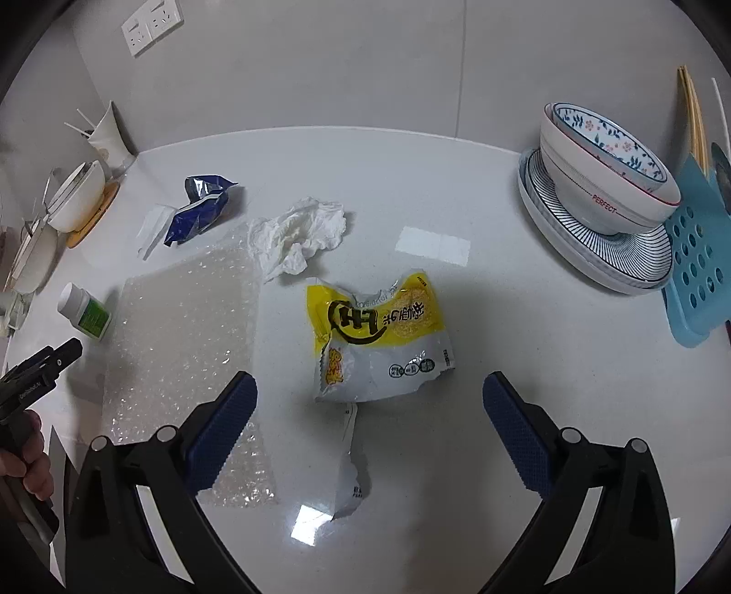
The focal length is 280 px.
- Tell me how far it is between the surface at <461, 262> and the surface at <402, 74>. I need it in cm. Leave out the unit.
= 22.8
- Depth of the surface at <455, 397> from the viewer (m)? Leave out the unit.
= 0.162
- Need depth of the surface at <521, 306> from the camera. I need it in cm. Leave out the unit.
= 18.6
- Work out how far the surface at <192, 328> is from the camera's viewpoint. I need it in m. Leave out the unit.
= 0.200
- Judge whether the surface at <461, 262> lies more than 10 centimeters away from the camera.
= Yes
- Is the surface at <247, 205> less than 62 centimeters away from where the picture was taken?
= Yes
